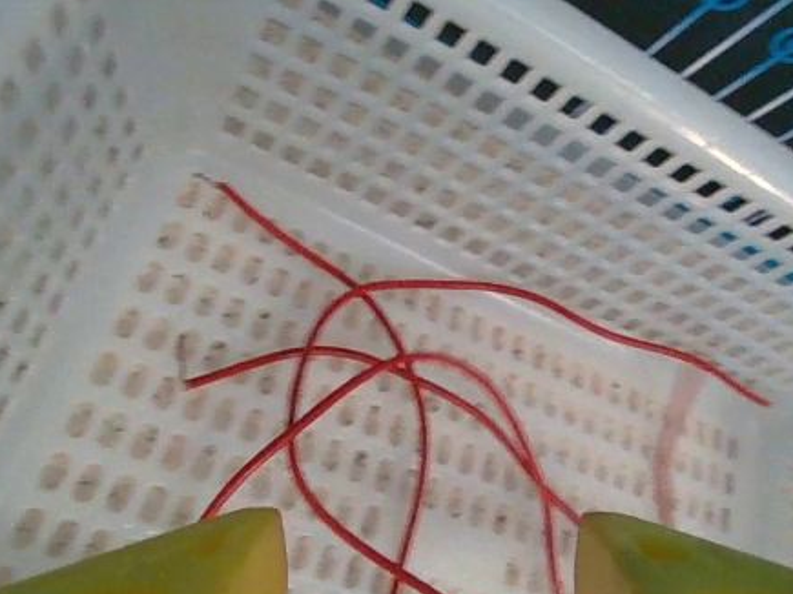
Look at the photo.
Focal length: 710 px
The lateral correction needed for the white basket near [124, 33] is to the left.
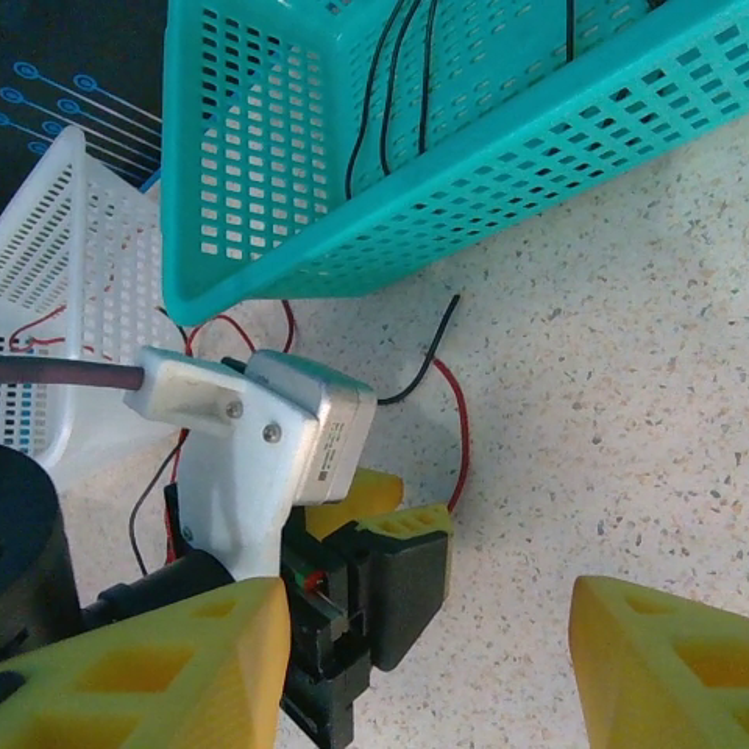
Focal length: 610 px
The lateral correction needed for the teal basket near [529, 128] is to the right.
